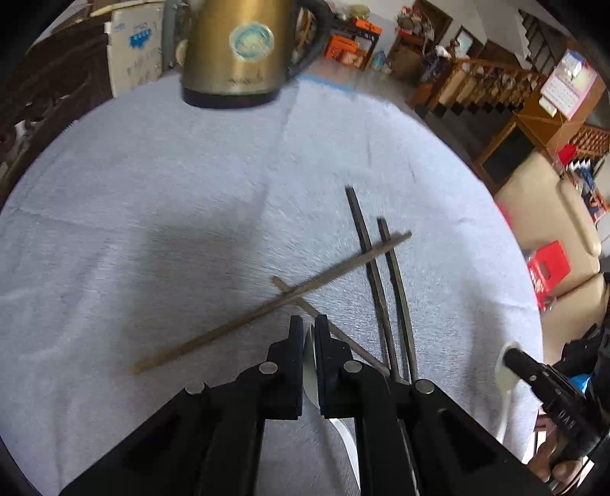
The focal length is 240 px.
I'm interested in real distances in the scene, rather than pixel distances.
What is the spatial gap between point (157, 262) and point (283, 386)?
13.9 cm

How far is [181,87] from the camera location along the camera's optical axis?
278mm

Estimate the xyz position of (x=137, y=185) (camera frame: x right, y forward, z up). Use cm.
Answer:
(-16.3, 17.7, 7.4)

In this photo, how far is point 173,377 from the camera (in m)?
0.123

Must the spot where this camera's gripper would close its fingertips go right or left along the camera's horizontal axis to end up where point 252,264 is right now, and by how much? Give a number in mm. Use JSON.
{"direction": "left", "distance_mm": 38}

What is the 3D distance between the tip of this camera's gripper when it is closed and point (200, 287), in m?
0.079

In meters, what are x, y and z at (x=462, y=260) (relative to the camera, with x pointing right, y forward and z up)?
(0.197, 0.243, 0.002)

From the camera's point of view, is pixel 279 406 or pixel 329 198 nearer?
pixel 279 406

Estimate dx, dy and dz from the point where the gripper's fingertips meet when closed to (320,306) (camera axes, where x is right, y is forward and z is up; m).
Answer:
(0.013, 0.042, 0.002)

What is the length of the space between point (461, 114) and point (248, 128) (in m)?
3.195

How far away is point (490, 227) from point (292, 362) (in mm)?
414

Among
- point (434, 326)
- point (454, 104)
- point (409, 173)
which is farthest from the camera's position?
point (454, 104)

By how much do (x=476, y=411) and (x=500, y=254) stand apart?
0.840ft

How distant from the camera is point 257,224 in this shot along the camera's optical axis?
190mm

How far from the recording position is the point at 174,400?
0.057 m

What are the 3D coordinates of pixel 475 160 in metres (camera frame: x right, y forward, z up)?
(1.604, 1.599, 0.943)

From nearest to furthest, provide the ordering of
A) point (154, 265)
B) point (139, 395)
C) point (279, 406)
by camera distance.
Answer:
point (279, 406) < point (139, 395) < point (154, 265)

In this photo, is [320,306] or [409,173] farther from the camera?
[409,173]

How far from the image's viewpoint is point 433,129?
207.9 cm

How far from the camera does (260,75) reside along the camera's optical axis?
9.20 inches

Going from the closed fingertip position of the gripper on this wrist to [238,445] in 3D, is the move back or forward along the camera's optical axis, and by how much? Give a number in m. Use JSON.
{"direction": "back", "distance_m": 0.086}

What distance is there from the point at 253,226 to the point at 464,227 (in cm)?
28.7

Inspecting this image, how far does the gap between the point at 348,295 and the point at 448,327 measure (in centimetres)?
11.6

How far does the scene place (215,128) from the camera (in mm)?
238

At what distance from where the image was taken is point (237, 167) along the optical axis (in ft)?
0.707

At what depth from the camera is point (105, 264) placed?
0.139 m

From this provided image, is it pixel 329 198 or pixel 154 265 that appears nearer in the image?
pixel 154 265
